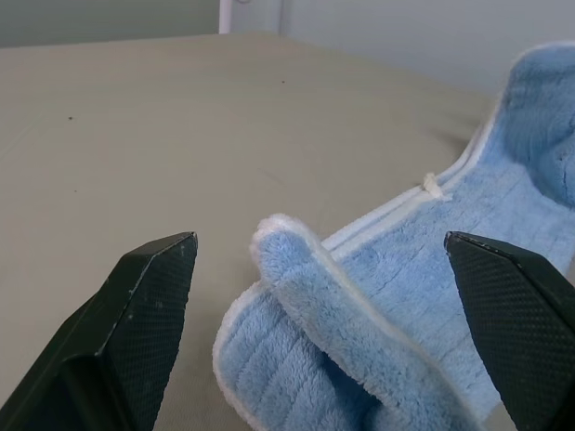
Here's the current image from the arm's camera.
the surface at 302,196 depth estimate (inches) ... 10.7
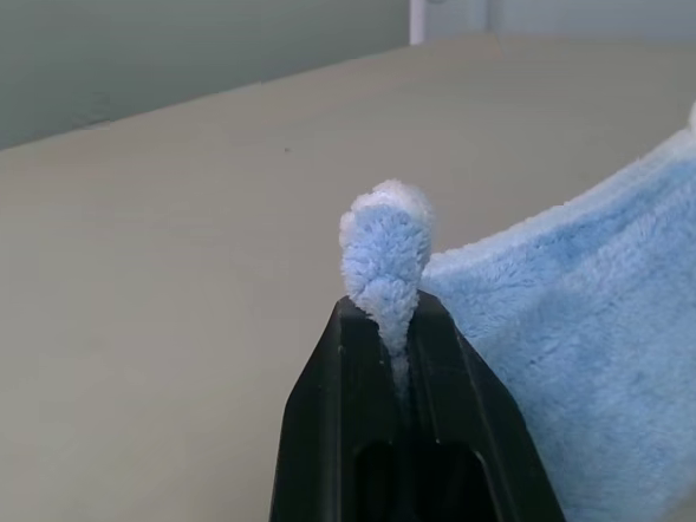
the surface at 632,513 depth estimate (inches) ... 3.2
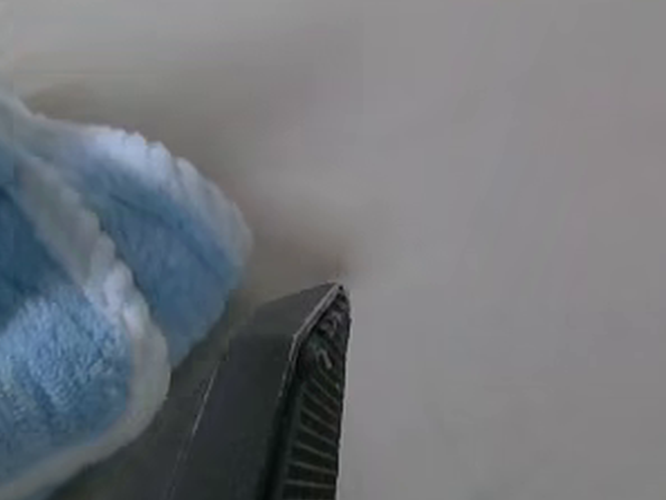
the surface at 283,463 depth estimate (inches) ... 2.7
